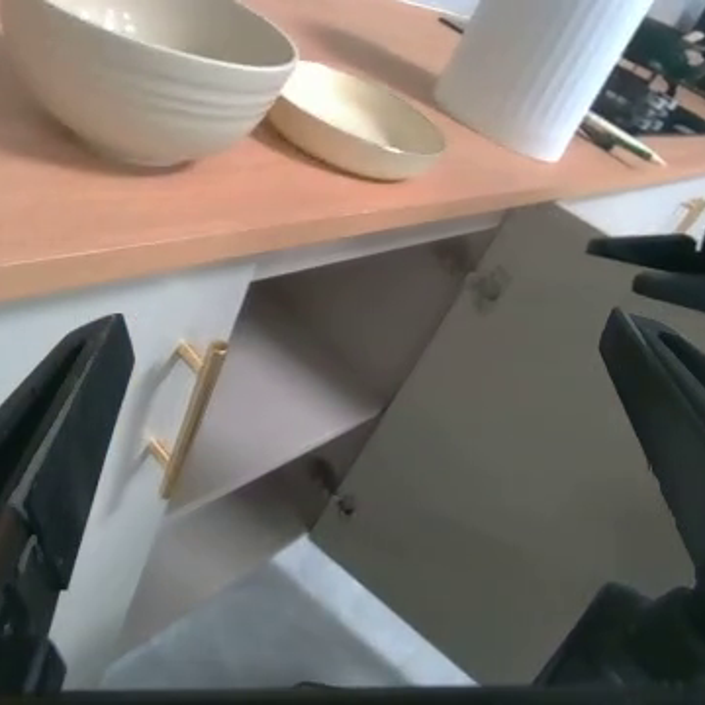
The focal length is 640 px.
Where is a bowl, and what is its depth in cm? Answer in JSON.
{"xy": [157, 75], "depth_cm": 25.7}
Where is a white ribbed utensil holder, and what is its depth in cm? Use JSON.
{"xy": [541, 47], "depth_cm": 58.3}
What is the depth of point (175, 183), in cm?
31.3
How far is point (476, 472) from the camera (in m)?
0.788
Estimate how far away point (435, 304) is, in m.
0.752
